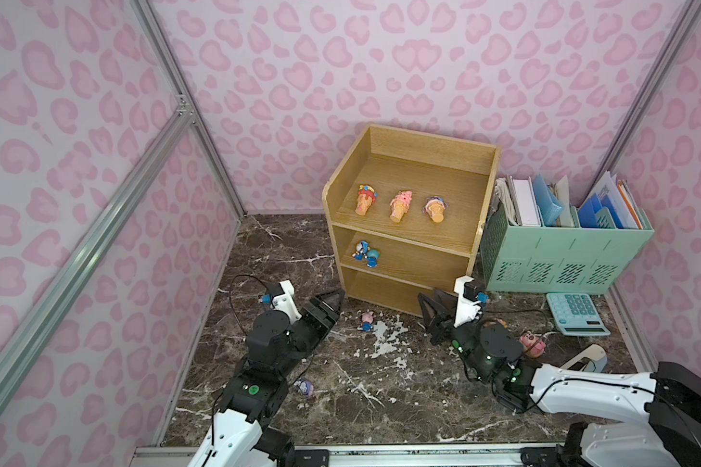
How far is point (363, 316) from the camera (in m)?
0.966
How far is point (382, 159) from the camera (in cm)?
90.4
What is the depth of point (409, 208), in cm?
77.5
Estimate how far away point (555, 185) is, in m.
0.971
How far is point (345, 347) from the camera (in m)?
0.932
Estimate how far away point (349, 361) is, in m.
0.904
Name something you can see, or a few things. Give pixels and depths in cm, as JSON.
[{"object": "blue pink pig figure", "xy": [367, 317], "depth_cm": 95.5}, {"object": "pink ice cream cone toy", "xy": [399, 205], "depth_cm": 75.7}, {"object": "sprinkled ice cream cone toy", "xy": [367, 195], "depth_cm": 77.2}, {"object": "small blue figure toy", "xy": [362, 247], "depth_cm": 88.4}, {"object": "mint green calculator", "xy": [577, 314], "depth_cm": 96.1}, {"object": "papers and folders", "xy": [531, 201], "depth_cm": 88.1}]
